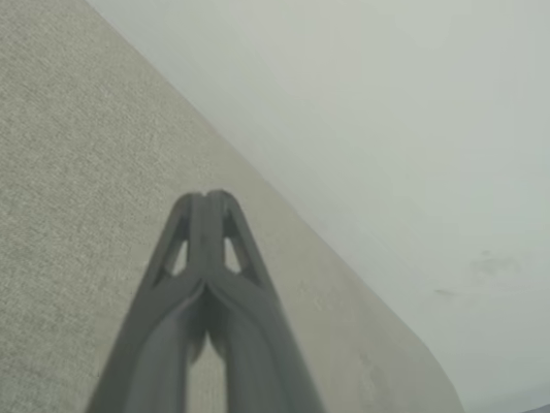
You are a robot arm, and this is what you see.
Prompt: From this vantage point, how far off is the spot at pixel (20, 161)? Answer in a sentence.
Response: The spot at pixel (20, 161) lies at roughly 22.2 centimetres from the camera.

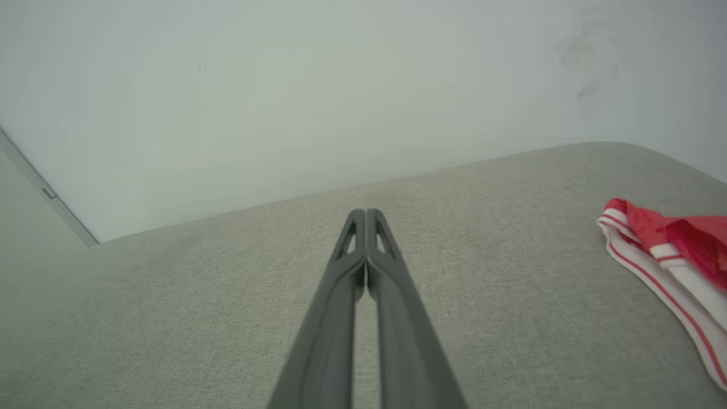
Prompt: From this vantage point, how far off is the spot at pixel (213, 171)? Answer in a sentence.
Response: The spot at pixel (213, 171) lies at roughly 70.7 centimetres from the camera.

